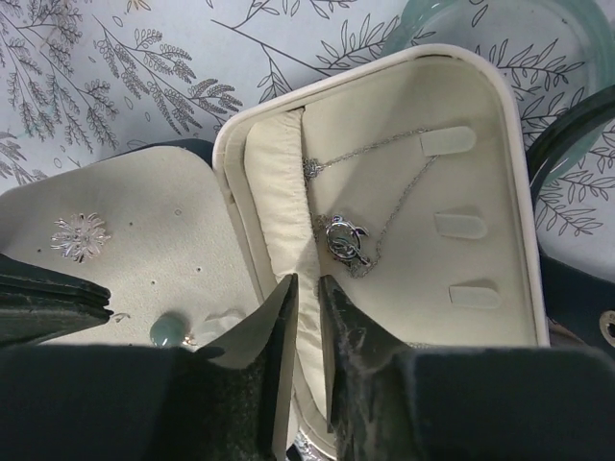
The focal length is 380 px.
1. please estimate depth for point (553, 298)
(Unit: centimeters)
11 cm
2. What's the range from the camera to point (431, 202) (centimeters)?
12 cm
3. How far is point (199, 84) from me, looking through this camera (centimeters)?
17 cm
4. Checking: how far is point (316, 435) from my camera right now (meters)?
0.17 m
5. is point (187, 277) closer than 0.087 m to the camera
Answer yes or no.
No
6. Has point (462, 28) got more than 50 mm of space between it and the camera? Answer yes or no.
Yes
